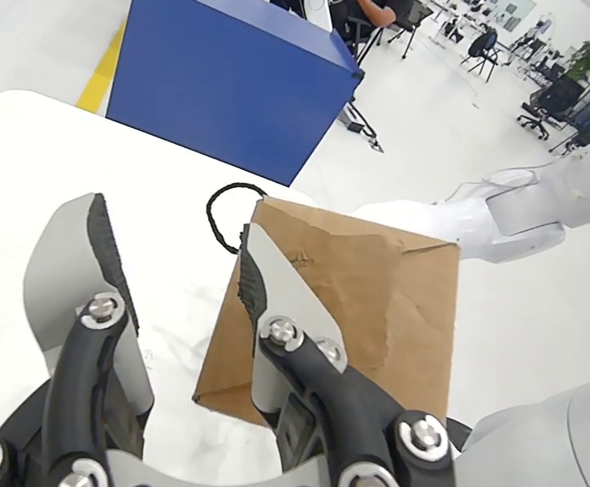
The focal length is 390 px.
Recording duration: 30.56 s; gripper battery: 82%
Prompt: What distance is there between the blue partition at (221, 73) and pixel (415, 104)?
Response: about 3.85 m

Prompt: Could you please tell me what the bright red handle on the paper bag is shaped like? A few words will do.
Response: The handle is black, shaped like a loop

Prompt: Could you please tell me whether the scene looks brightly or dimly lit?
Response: Brightly lit

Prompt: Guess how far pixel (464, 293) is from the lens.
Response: about 2.29 m

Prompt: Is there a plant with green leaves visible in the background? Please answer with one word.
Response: Yes

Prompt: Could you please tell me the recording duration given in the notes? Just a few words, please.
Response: 30.56 s

